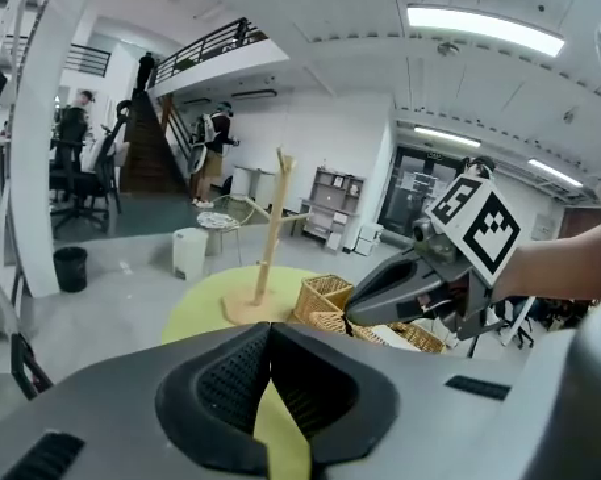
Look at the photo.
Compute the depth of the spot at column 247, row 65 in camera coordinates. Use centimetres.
Its depth is about 236.1 cm.
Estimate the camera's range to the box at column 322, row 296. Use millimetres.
Maybe 401 mm.
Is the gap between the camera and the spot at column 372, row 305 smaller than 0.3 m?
yes
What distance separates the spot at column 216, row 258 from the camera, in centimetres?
The spot at column 216, row 258 sits about 199.0 cm away.
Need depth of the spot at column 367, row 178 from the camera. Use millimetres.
About 3169 mm from the camera.
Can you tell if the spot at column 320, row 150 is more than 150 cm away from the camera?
yes
